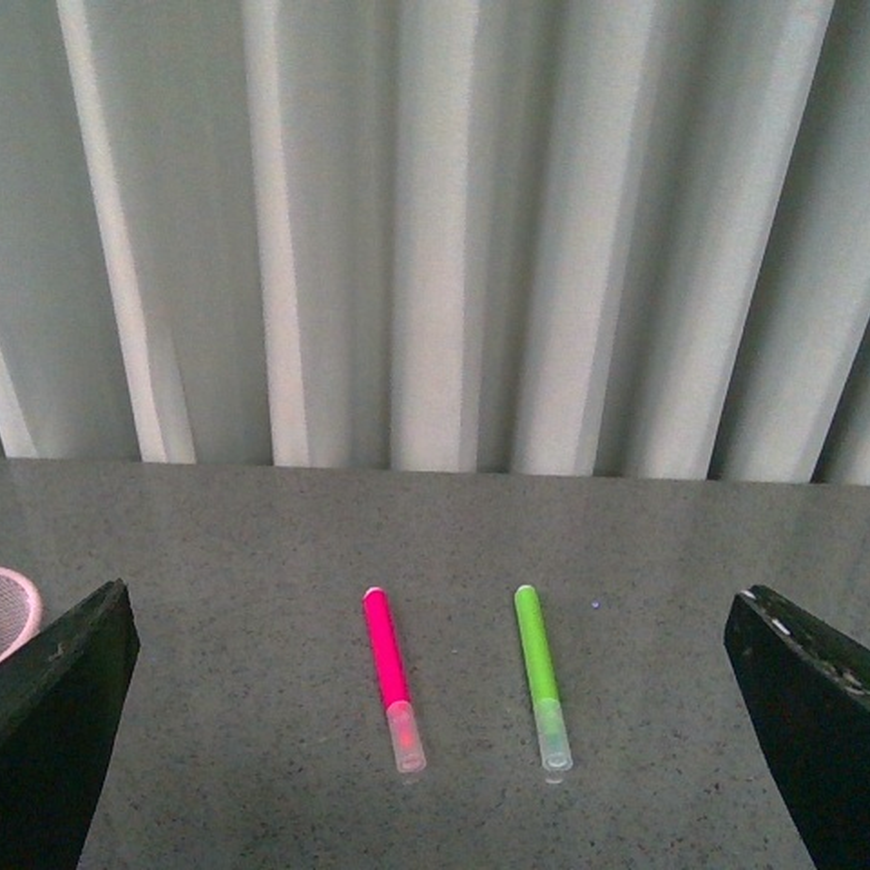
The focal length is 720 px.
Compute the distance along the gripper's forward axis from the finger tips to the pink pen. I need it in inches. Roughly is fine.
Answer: 9 inches
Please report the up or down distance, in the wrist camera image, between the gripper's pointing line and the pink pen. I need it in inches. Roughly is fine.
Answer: 10 inches down
